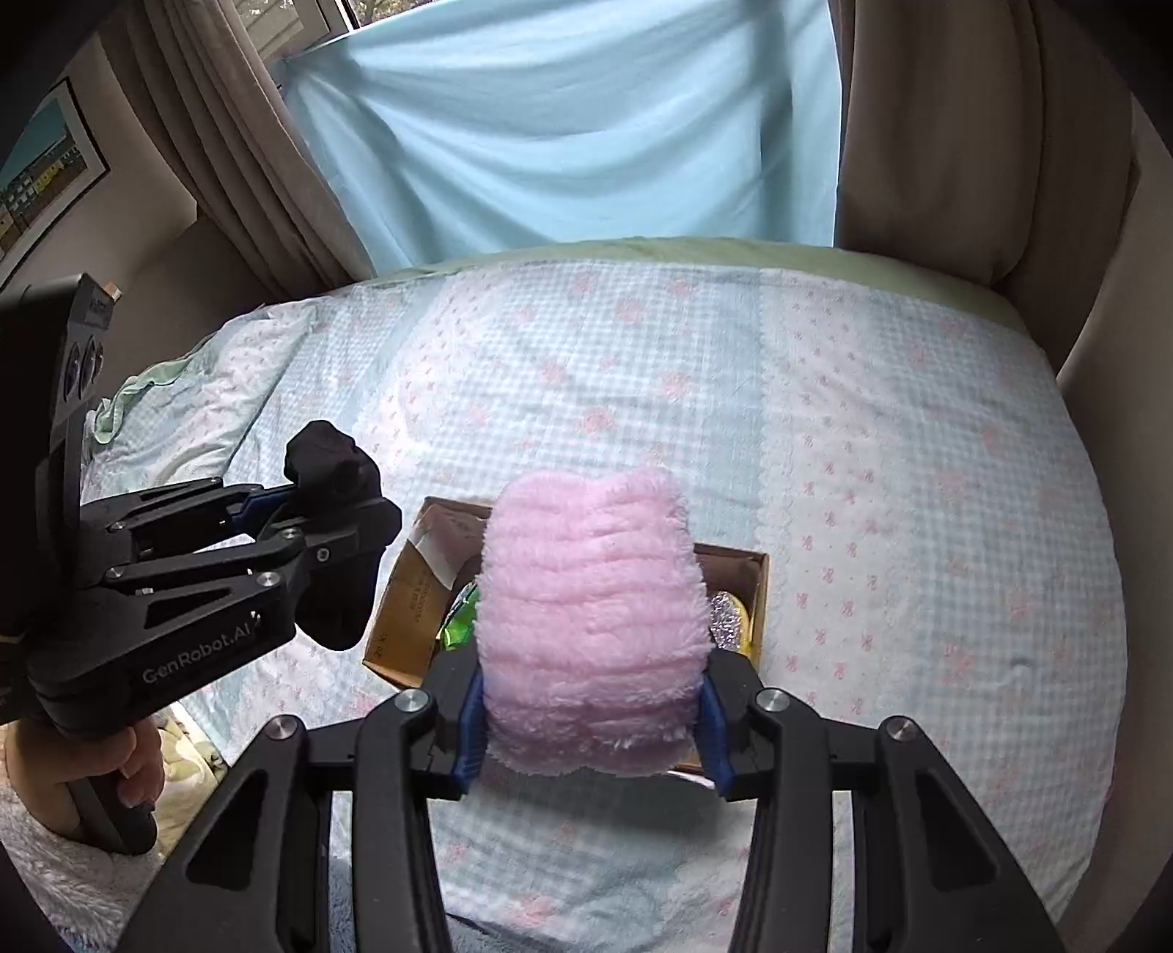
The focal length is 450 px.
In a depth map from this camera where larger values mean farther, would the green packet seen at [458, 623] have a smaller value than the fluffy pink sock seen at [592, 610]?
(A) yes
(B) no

B

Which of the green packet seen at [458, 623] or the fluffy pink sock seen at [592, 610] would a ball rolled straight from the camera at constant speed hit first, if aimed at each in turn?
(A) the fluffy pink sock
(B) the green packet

A

